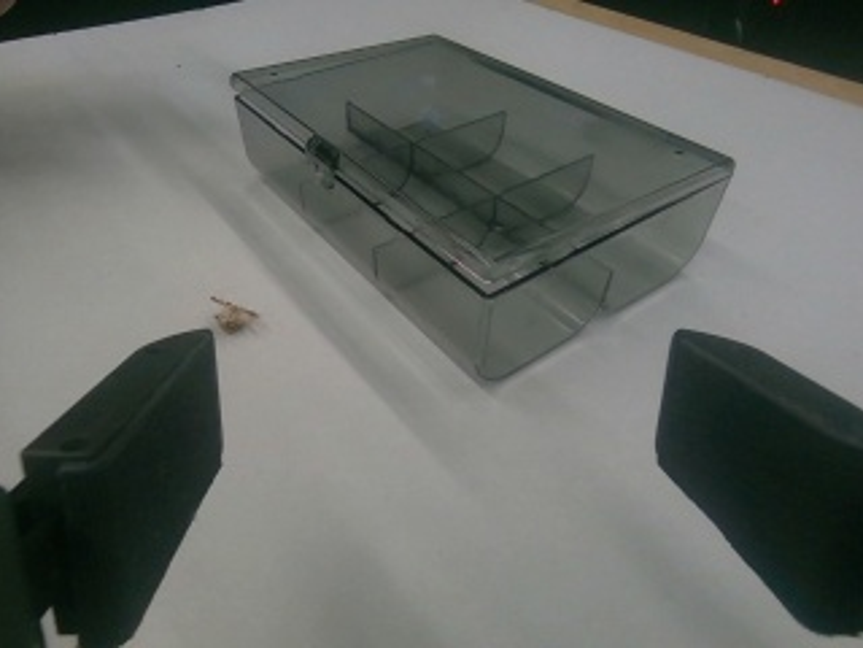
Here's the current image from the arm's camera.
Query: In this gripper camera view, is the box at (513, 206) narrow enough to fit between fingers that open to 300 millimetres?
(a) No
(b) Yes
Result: (b)
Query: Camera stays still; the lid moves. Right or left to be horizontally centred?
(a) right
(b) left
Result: (b)
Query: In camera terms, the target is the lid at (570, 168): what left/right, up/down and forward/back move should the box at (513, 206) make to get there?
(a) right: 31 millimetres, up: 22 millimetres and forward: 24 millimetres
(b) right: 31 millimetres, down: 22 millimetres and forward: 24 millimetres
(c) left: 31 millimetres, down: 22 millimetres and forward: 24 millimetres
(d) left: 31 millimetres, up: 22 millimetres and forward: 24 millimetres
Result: (a)
